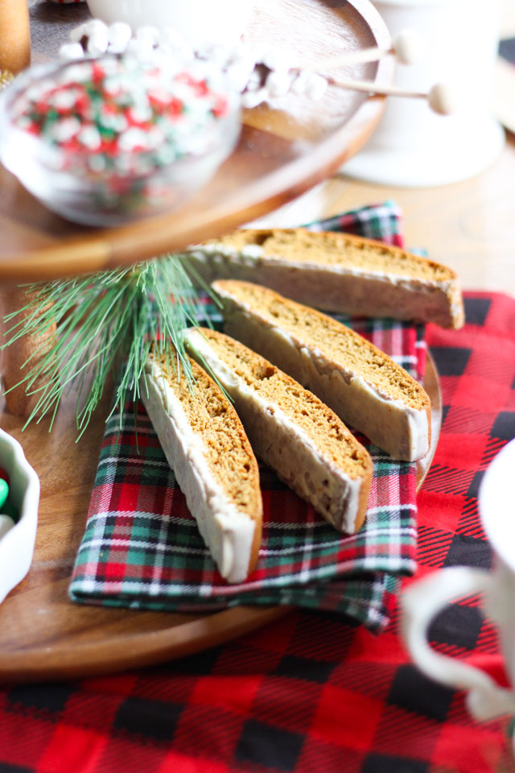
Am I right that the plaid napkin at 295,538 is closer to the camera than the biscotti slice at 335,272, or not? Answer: Yes
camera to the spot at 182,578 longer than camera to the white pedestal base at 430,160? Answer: No
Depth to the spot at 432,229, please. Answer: Around 67.5 cm
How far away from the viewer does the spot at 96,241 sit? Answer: Around 38.4 cm
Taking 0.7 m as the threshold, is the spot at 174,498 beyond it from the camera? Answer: No
